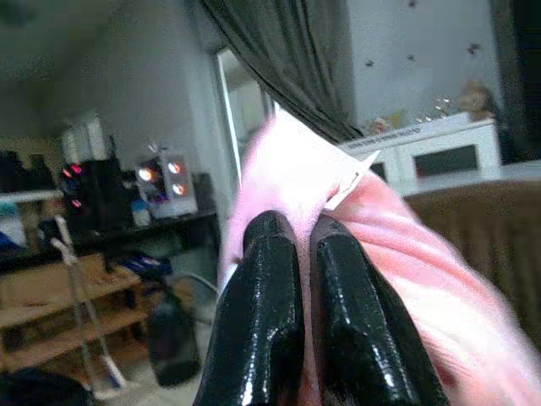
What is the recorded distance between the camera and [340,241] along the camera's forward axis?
2.90 inches

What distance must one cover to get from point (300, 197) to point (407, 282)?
4.5 centimetres

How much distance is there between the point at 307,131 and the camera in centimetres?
12.3

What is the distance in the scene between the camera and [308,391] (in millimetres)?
69

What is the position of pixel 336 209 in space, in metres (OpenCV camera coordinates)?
(0.020, 0.003, 0.107)

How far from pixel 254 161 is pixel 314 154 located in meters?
0.023

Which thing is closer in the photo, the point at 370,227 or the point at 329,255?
the point at 329,255

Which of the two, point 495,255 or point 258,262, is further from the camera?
point 495,255

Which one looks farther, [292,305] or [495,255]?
[495,255]

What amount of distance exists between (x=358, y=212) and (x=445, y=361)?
0.047 m

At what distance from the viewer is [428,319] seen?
0.094 metres

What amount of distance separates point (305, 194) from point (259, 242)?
0.031m

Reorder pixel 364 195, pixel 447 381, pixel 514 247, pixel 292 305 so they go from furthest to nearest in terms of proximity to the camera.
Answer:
pixel 514 247, pixel 364 195, pixel 447 381, pixel 292 305

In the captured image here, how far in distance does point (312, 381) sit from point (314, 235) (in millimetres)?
31

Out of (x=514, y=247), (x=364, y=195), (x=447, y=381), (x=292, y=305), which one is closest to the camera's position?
(x=292, y=305)

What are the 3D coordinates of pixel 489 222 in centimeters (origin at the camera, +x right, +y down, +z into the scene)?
(37.9, 3.6, 59.2)

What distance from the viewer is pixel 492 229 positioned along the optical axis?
584 millimetres

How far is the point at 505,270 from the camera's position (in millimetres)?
545

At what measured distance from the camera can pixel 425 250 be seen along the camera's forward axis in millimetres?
111

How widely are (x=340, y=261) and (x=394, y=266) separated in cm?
5.0

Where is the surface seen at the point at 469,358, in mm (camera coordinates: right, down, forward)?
(49, 38, 84)

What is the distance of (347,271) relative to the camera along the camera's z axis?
0.219 feet

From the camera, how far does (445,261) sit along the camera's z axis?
0.364 feet
